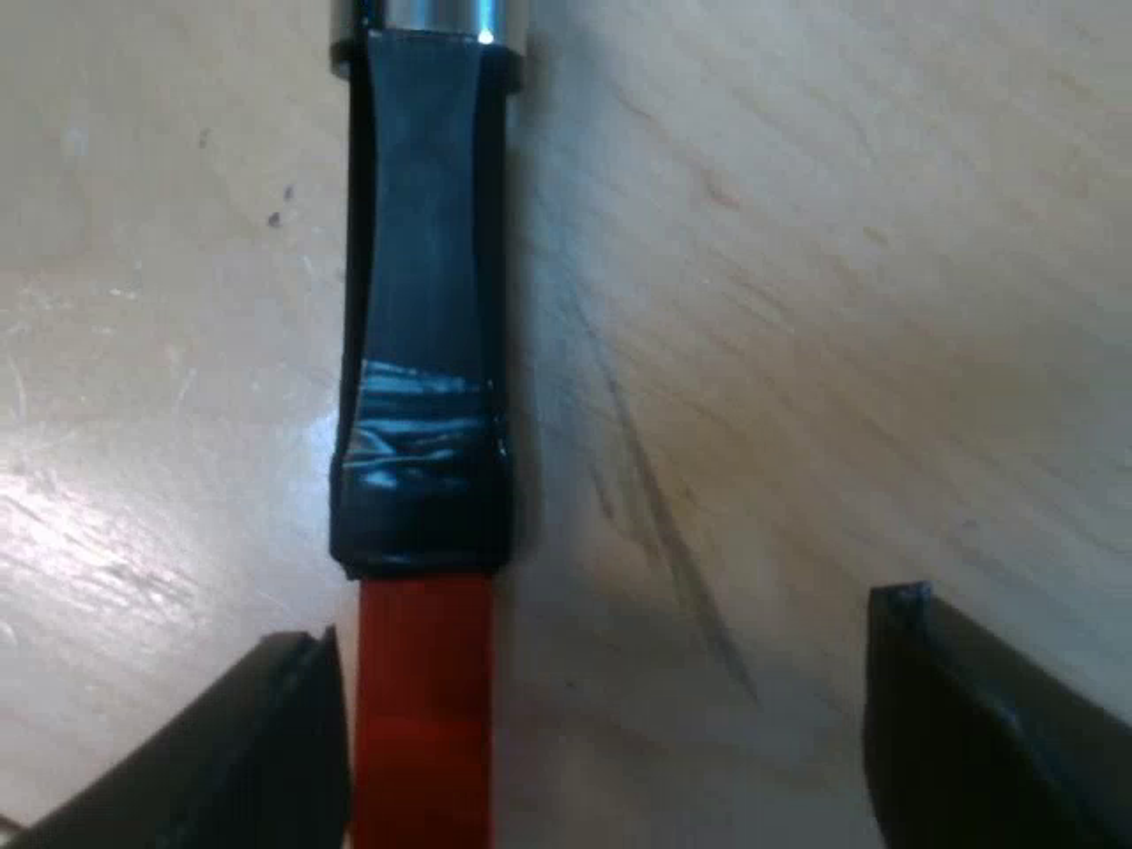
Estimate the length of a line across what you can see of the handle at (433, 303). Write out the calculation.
Real span ~ 2.1 cm
Edge pixels: (347, 303), (504, 304)
Apparent span = sqrt((504 - 347)**2 + (304 - 303)**2) = 157 px
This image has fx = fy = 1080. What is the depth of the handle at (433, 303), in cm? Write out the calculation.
Distance from the camera = focal length * real span / apparent span = 1080 * 2.1 / 157 = 14.4 cm
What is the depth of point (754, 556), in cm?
17.9
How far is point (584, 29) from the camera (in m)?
0.17
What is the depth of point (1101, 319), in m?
0.18
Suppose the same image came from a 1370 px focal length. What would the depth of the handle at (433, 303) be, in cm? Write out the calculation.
Distance from the camera = focal length * real span / apparent span = 1370 * 2.1 / 157 = 18.3 cm
